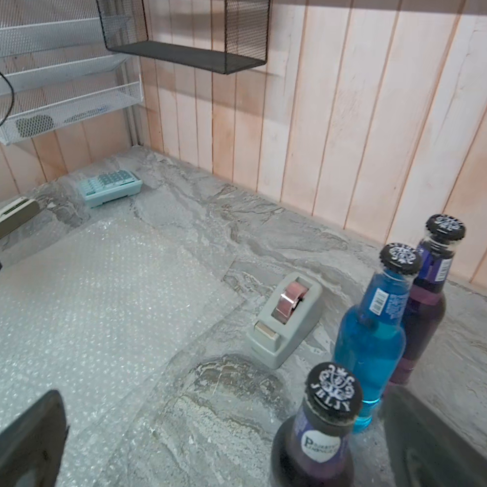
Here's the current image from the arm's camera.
How far must you still advance to be level with the bubble wrap near (82, 320) (centimetres)?
Answer: 30.0 cm
my fingertips and the labelled bottle near (310, 456): how far apart (centimetres)?
Answer: 12.2 cm
what's the forward distance to the blue bottle near (369, 344) from the fingertips along the tool axis
(Unit: centimetres)
Answer: 14.4 cm
Please say if the bubble wrap near (82, 320) is on the left or right of the tool.
Answer: left
Could you work out how far sideways the hand has to go to line up with the blue bottle near (369, 344) (centimetres)?
Answer: 11.8 cm right
